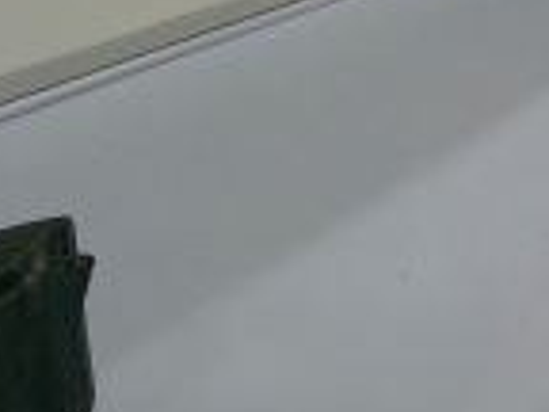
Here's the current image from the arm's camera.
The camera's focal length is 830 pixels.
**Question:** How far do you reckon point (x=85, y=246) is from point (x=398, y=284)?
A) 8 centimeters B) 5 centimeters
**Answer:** A

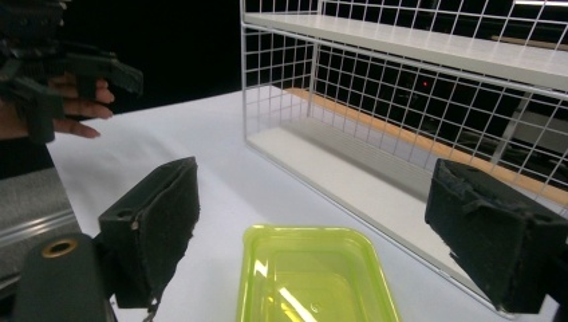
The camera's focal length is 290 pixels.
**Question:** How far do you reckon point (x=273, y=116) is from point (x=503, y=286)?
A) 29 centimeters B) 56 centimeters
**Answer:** B

